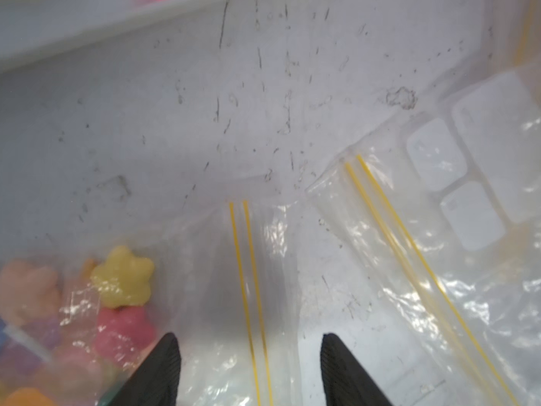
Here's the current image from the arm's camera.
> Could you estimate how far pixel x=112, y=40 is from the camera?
0.096 m
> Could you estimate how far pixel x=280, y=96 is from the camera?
0.110 m
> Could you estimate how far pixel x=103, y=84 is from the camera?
0.097 m
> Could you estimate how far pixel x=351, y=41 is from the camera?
0.113 m
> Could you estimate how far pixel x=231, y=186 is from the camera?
0.110 m
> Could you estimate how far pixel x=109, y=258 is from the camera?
0.099 m
